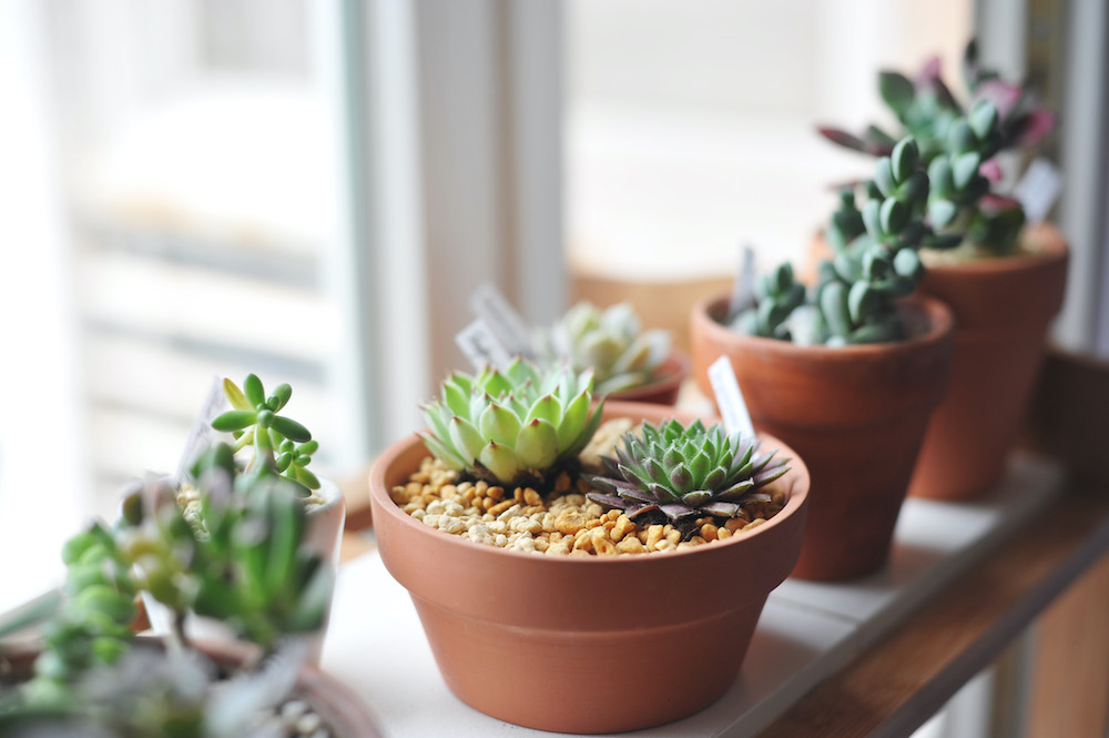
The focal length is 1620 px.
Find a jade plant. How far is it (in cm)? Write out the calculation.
Pixel: (962, 148)
Endpoints: (922, 70), (1015, 250)
Apparent size = sqrt((1015 - 922)^2 + (250 - 70)^2) = 203 px
Actual size ≈ 8.8 cm
Depth = focal length * actual size / apparent size = 1620 * 8.8 / 203 = 70.2 cm
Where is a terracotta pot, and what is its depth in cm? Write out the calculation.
Pixel: (840, 422)
Endpoints: (726, 297), (886, 557)
Apparent size = sqrt((886 - 726)^2 + (557 - 297)^2) = 305 px
Actual size ≈ 11.9 cm
Depth = focal length * actual size / apparent size = 1620 * 11.9 / 305 = 63.2 cm
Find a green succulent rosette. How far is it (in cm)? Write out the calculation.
Pixel: (512, 421)
Endpoints: (419, 434), (599, 410)
Apparent size = sqrt((599 - 419)^2 + (434 - 410)^2) = 182 px
Actual size ≈ 6.5 cm
Depth = focal length * actual size / apparent size = 1620 * 6.5 / 182 = 57.9 cm
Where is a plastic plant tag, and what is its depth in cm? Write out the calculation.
Pixel: (202, 428)
Endpoints: (180, 481), (222, 380)
Apparent size = sqrt((222 - 180)^2 + (481 - 380)^2) = 109 px
Actual size ≈ 3.8 cm
Depth = focal length * actual size / apparent size = 1620 * 3.8 / 109 = 56.5 cm
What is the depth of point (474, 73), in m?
0.809
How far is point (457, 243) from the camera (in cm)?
82.1
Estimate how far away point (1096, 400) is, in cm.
78.7
